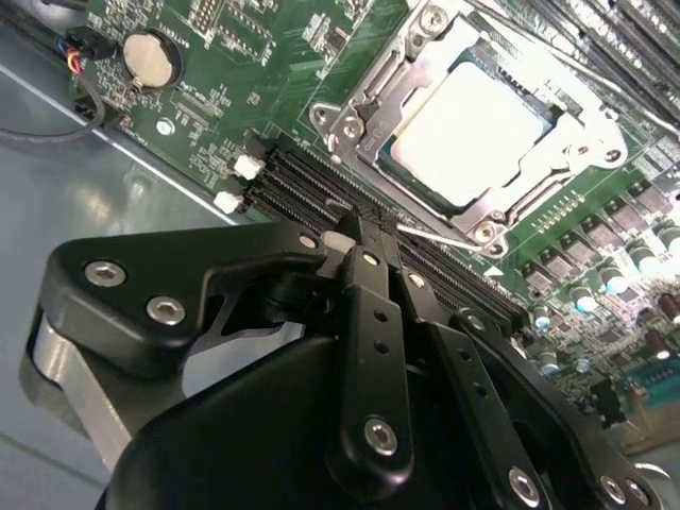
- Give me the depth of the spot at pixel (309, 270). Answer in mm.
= 109
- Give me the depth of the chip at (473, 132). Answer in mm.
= 150
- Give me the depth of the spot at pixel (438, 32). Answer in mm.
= 136
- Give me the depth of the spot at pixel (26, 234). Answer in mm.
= 138
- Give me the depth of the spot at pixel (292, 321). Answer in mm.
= 111
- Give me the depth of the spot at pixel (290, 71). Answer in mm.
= 159
